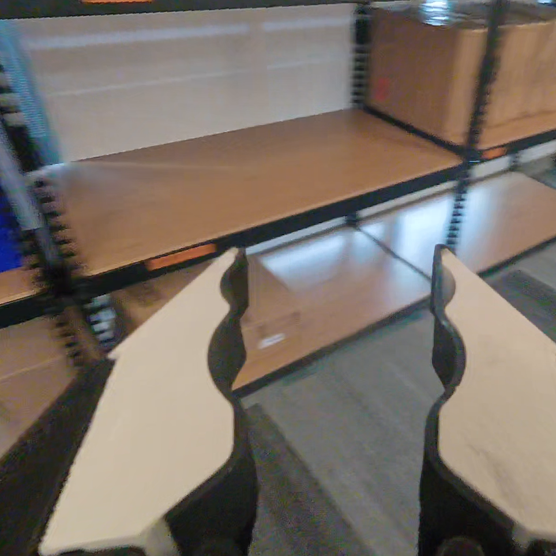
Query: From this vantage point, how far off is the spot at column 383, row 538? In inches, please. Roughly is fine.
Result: 45
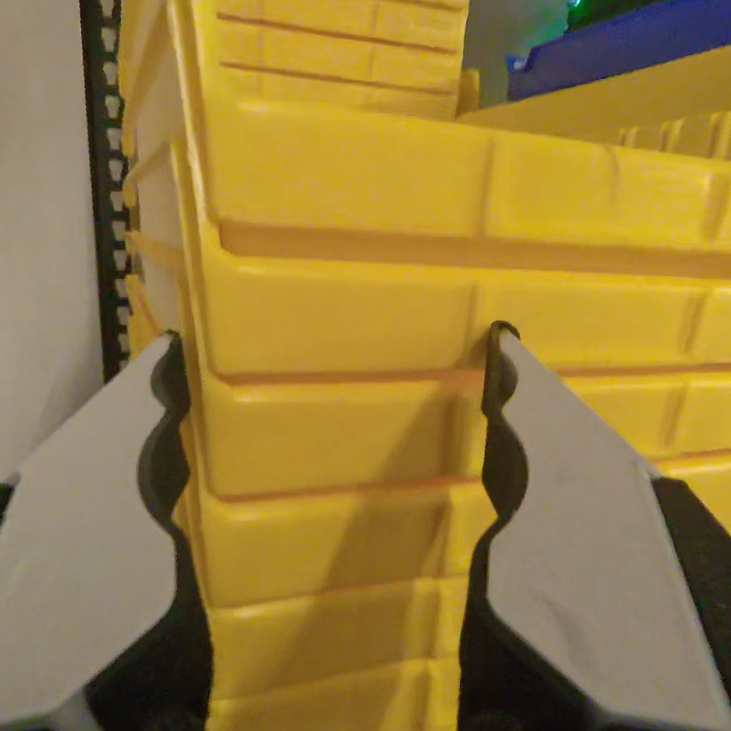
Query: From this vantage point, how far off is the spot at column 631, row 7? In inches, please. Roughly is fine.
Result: 25
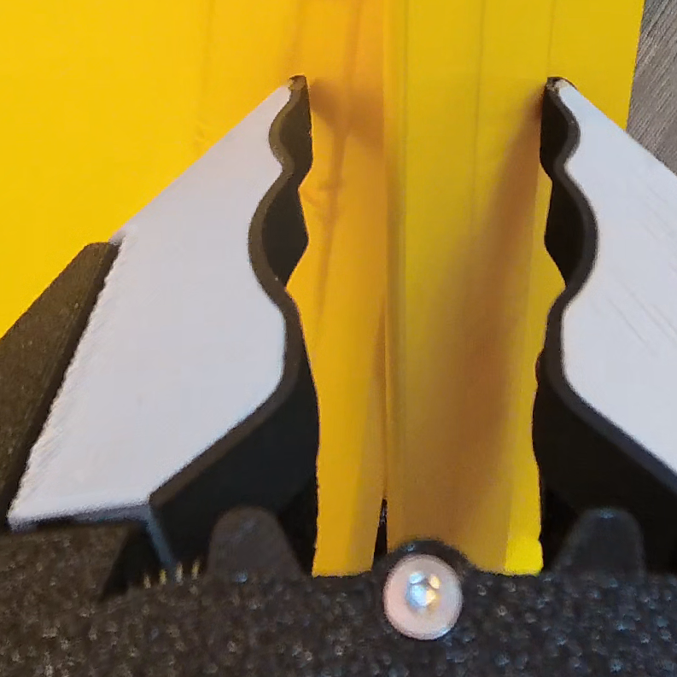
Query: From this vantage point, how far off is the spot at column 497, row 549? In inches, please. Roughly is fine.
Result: 7
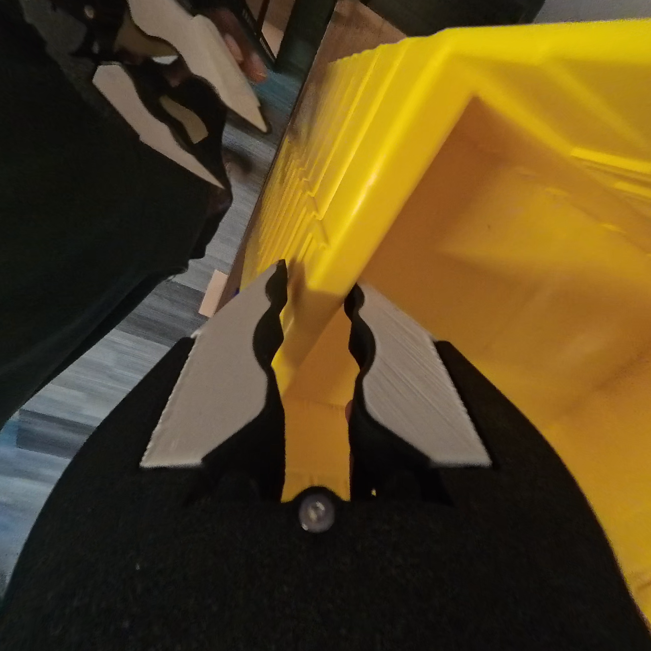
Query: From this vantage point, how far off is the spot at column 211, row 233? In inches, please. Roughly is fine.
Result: 22
